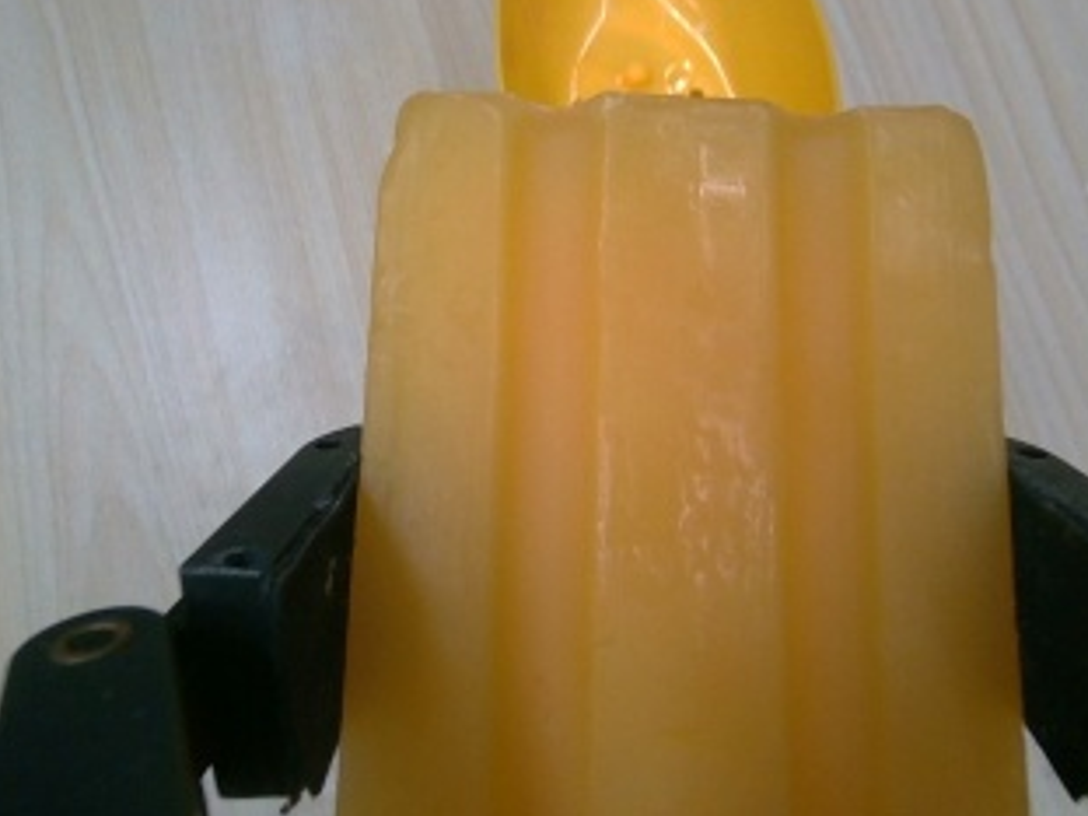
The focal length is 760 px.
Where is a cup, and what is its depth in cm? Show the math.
Pixel: (673, 478)
Opposite edges: (362, 460), (1002, 460)
Size in the image = 1002 - 362 = 640 px
Actual size ≈ 6.7 cm
Depth = focal length * actual size / size in the image = 760 * 6.7 / 640 = 8.0 cm
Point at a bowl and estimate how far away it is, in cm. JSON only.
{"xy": [662, 47], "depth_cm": 19.5}
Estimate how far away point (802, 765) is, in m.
0.074
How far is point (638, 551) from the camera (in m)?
0.075
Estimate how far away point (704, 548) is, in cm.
7.5
